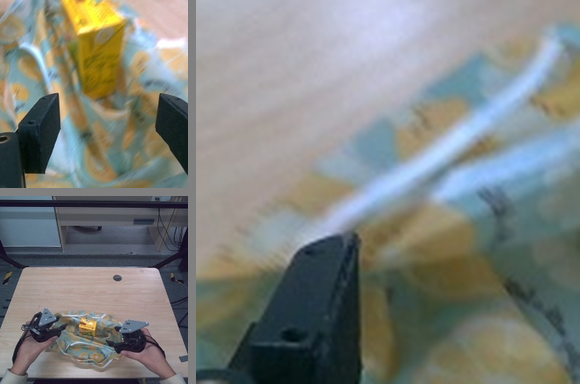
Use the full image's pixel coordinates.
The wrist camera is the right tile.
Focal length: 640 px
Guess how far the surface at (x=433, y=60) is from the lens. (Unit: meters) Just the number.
0.300

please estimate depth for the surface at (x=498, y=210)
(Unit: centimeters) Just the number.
21.2

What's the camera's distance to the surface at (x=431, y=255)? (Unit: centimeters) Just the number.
20.8

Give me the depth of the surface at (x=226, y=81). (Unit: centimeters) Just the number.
30.9

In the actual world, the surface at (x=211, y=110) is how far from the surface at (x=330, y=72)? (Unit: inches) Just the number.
2.2

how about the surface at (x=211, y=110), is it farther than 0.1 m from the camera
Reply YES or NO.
YES.

